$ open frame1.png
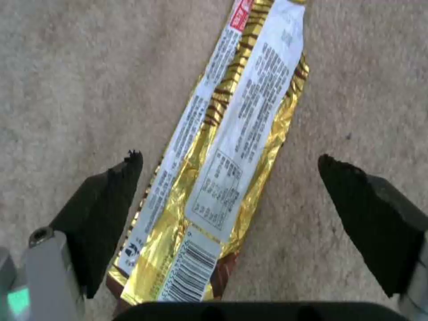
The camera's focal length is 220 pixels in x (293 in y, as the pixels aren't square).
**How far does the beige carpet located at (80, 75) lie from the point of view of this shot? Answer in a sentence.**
The range from the camera to the beige carpet located at (80, 75) is 6.4 in.

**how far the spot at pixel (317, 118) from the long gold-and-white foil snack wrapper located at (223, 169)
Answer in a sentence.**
Measured point to point, the spot at pixel (317, 118) and the long gold-and-white foil snack wrapper located at (223, 169) are 3.1 in apart.

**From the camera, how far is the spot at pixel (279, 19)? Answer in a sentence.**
The spot at pixel (279, 19) sits 6.2 in from the camera.

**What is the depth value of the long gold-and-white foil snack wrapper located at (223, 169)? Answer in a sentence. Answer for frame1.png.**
The depth at the long gold-and-white foil snack wrapper located at (223, 169) is 5.7 in.

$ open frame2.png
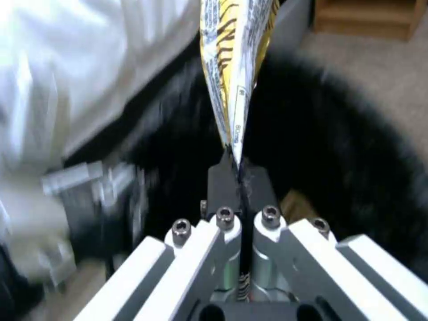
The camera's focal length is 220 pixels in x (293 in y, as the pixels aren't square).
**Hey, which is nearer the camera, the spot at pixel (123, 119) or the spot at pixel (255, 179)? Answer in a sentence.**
Comparing the spot at pixel (123, 119) and the spot at pixel (255, 179), the smaller distance from the camera belongs to the spot at pixel (255, 179).

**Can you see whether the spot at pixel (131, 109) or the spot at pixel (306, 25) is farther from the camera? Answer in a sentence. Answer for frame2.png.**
Out of the spot at pixel (131, 109) and the spot at pixel (306, 25), the one further from the camera is the spot at pixel (306, 25).

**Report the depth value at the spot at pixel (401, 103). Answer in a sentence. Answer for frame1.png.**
The z-distance from the camera to the spot at pixel (401, 103) is 6.7 in.

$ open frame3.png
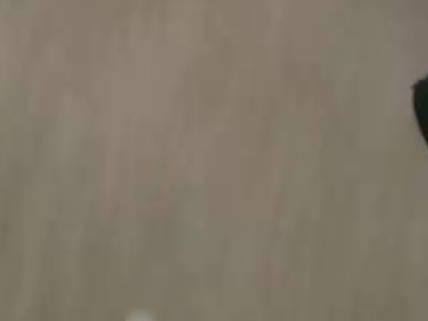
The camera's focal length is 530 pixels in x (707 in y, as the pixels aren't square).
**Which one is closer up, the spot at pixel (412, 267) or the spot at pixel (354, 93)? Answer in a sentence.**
Comparing the spot at pixel (412, 267) and the spot at pixel (354, 93), the smaller distance from the camera belongs to the spot at pixel (412, 267).

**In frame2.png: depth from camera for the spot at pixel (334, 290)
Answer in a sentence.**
As far as I can tell, the spot at pixel (334, 290) is 2.4 in from the camera.

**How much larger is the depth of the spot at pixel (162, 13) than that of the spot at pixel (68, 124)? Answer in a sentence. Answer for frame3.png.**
The spot at pixel (162, 13) sits deeper in the scene than the spot at pixel (68, 124), by 5.2 in.

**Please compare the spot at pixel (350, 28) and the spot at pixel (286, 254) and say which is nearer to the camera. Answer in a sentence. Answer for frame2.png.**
Of the spot at pixel (350, 28) and the spot at pixel (286, 254), nearest the camera position is the spot at pixel (286, 254).

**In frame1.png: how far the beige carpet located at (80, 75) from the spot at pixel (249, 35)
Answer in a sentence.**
A straight line from the beige carpet located at (80, 75) to the spot at pixel (249, 35) would be 5.0 in long.

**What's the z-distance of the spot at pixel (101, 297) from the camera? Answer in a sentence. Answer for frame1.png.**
From the lens, the spot at pixel (101, 297) is about 5.8 in away.

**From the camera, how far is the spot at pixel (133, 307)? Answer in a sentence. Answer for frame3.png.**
The spot at pixel (133, 307) lies at roughly 21.6 in from the camera.

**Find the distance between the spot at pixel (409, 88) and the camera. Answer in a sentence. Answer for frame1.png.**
The spot at pixel (409, 88) sits 6.8 in from the camera.

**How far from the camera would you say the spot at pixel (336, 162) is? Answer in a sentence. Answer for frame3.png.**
The depth of the spot at pixel (336, 162) is 26.0 in.

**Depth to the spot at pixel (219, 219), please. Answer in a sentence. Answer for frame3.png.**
The depth at the spot at pixel (219, 219) is 24.0 in.

